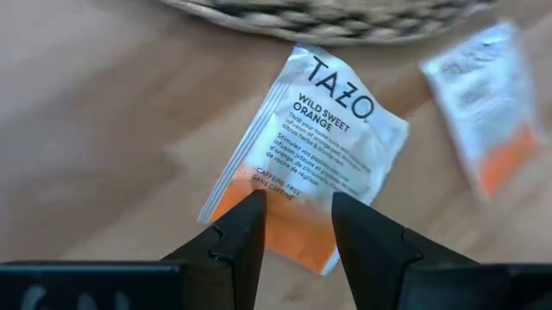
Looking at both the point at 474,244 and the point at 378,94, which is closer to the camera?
the point at 378,94

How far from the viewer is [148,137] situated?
8.3 cm

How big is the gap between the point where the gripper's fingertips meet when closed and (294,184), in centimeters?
1.6

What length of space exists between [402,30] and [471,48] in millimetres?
35

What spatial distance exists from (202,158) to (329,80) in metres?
0.050

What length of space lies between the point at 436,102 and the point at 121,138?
0.375ft

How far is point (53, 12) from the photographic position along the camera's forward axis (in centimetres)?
7.1

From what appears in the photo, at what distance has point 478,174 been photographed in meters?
0.127

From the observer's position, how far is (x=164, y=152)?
0.278ft

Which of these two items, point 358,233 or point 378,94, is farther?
point 378,94

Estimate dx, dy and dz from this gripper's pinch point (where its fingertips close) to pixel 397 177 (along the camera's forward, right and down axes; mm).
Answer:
(1, 37, -11)

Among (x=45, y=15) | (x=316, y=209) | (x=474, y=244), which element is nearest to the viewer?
(x=45, y=15)

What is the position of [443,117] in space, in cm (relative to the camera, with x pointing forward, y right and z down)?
(11.4, 6.8, -1.7)

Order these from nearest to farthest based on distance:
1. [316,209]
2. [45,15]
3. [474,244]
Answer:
[45,15], [316,209], [474,244]

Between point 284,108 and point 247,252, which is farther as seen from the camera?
point 284,108

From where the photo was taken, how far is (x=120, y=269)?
0.034m

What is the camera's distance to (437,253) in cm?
6.2

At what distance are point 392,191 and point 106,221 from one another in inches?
3.96

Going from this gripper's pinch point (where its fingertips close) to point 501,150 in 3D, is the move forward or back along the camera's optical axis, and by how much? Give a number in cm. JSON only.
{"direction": "forward", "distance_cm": 1.9}

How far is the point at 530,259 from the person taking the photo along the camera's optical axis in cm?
14.9

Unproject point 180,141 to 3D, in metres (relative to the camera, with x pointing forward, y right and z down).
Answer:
(0.086, -0.030, -0.005)

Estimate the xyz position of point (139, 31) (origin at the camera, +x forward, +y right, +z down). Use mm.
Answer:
(78, -39, -36)

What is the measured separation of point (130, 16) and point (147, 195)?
0.052 meters

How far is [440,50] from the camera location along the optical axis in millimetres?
109

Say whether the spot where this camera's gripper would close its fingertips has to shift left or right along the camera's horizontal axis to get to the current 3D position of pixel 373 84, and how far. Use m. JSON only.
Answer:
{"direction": "right", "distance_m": 0.024}

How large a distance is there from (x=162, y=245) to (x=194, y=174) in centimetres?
2.5

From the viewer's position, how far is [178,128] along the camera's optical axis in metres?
0.085
